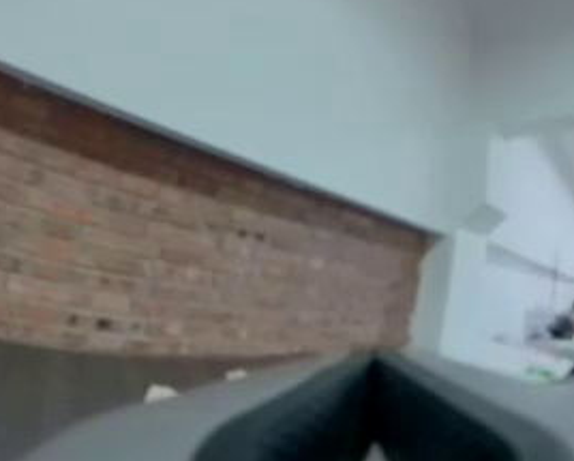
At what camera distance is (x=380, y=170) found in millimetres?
1308

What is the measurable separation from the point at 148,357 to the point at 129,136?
0.656m

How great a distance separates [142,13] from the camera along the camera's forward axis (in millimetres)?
775

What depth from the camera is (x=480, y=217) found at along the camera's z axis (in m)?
1.579

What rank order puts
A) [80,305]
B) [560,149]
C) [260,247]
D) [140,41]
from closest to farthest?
1. [140,41]
2. [80,305]
3. [260,247]
4. [560,149]

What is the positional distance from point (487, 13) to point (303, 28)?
1.686 m

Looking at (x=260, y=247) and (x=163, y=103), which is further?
(x=260, y=247)

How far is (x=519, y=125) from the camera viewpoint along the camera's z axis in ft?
4.829

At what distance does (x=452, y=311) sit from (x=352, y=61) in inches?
54.49

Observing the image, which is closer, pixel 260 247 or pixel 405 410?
pixel 405 410

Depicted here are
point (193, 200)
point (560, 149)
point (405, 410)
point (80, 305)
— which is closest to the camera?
point (405, 410)

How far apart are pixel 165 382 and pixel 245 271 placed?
1.457 feet

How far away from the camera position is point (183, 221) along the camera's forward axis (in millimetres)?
1034

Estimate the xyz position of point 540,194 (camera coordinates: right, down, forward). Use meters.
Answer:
(2.576, -0.328, 2.618)

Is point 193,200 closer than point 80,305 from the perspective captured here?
No

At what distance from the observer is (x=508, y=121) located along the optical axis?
149.1 centimetres

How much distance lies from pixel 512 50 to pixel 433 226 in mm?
1292

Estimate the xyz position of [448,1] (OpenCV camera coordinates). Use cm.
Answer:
(98.6, -150.1, 158.9)

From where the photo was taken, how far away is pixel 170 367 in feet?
3.104

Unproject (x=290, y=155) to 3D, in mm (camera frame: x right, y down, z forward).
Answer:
(6, -250, 1070)

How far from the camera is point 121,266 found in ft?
3.096

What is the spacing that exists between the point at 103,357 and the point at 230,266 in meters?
0.475

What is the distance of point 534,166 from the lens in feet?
8.244
